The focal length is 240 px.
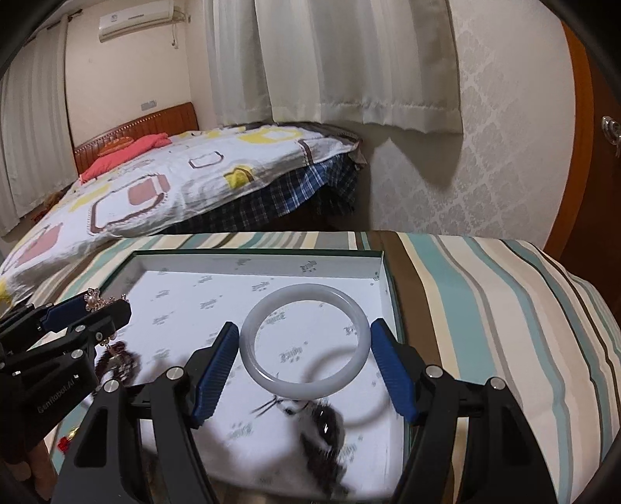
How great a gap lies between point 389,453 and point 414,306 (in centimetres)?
13.6

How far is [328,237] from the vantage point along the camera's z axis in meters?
0.35

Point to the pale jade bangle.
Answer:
(305,341)

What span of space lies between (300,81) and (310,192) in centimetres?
47.5

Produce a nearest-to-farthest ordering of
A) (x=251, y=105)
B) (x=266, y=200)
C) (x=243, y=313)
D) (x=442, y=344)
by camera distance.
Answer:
(x=442, y=344)
(x=243, y=313)
(x=266, y=200)
(x=251, y=105)

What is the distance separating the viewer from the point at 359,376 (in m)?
0.16

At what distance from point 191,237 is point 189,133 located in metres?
2.14

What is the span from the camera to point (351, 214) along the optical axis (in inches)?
39.94

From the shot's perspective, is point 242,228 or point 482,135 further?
point 242,228

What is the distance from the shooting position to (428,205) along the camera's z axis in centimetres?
68.9

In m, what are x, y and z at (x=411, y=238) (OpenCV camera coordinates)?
(0.163, -0.041, 0.331)

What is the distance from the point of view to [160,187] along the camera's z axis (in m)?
0.56

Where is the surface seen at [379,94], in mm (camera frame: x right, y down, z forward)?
(236, -533, 567)

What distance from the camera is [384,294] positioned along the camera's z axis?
211 mm

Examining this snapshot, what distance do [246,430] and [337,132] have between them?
922 millimetres

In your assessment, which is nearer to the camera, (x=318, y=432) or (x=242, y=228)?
(x=318, y=432)

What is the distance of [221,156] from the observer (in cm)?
67.5

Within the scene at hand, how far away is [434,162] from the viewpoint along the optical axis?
595 mm
